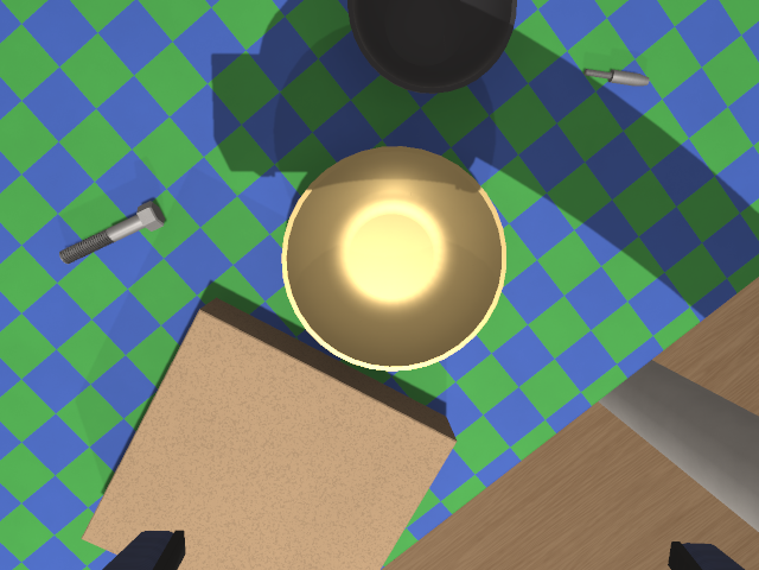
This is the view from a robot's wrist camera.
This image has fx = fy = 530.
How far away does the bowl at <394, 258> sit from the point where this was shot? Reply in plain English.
The camera is 0.363 m from the bowl at <394, 258>.
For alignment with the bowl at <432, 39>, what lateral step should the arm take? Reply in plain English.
It comes to 0.023 m right.
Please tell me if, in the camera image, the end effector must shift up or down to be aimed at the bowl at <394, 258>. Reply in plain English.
Shift up.
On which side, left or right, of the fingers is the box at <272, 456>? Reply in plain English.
Going by the photo, left.
